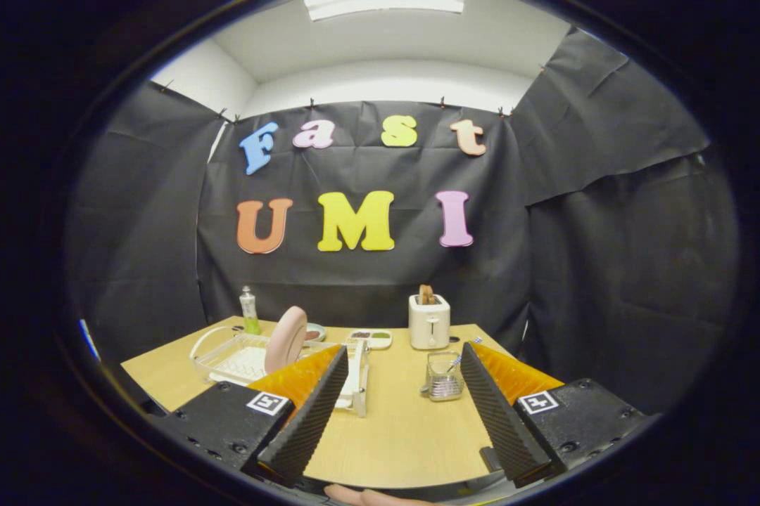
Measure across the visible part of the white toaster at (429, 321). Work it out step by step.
True span ≈ 12.5 cm
Edges: (408, 321), (449, 321)
Span in pixels = 449 - 408 = 41 px
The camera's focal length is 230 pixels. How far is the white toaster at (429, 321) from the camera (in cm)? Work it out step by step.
Distance = focal length × true span / span in pixels = 230 × 12.5 / 41 = 70.1 cm
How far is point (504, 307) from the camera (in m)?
1.05
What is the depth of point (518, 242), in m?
1.04
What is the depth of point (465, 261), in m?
1.03
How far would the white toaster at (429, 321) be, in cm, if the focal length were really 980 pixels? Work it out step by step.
Distance = focal length × true span / span in pixels = 980 × 12.5 / 41 = 298.8 cm
